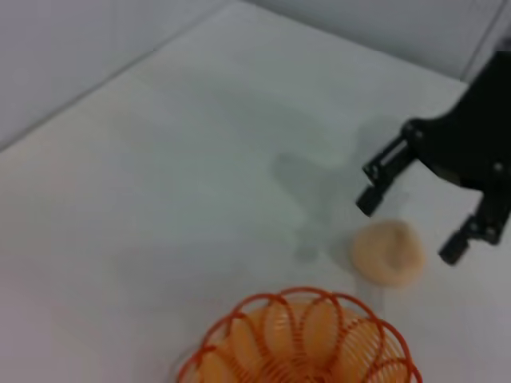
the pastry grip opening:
6.5 centimeters
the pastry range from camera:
41.5 centimeters
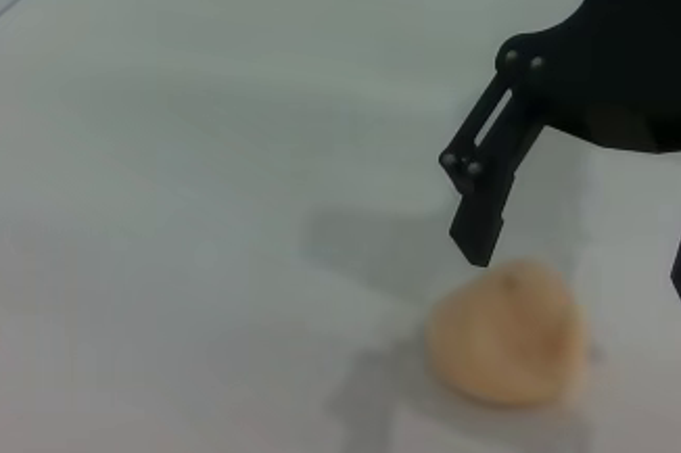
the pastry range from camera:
49.6 centimeters
